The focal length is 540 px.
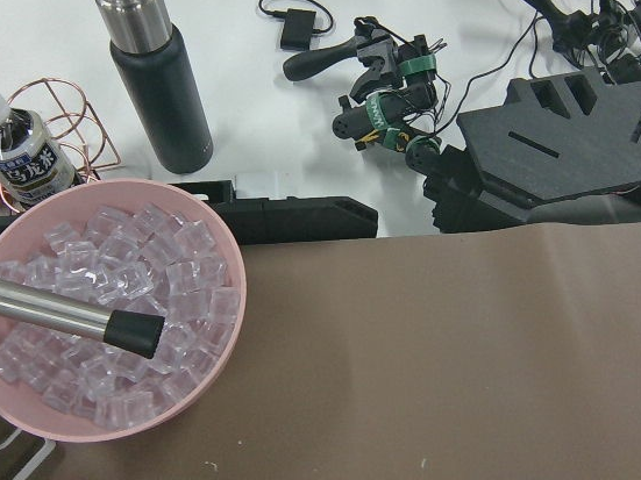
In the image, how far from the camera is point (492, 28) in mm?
791

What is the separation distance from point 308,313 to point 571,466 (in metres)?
0.246

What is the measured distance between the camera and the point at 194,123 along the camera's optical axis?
0.617 metres

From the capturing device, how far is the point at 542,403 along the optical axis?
0.447 metres

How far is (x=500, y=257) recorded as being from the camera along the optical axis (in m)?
0.506

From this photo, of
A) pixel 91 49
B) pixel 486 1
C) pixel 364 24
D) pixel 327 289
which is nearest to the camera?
pixel 327 289

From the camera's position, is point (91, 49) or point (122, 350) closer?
point (122, 350)

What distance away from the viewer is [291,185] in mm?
668

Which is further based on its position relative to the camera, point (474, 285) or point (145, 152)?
point (145, 152)

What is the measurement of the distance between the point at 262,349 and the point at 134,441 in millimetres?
123

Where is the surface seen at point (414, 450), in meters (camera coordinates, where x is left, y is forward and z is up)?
(-0.075, 0.431, -0.168)

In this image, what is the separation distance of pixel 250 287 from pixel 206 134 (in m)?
0.242

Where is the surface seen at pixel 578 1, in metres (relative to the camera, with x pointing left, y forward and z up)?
(-0.393, 0.815, 0.363)

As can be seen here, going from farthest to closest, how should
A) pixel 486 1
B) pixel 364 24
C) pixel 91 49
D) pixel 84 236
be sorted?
pixel 486 1, pixel 91 49, pixel 364 24, pixel 84 236

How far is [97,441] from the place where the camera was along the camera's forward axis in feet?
1.136

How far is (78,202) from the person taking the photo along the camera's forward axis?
1.434ft

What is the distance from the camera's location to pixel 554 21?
0.743 m

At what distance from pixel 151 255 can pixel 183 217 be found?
0.129 ft

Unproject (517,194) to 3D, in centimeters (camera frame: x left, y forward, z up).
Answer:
(-19.0, 52.1, 4.4)

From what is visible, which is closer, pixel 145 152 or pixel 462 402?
pixel 462 402

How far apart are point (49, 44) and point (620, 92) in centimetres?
73.1

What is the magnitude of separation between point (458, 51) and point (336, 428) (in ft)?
1.863

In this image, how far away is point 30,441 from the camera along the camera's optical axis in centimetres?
43.3
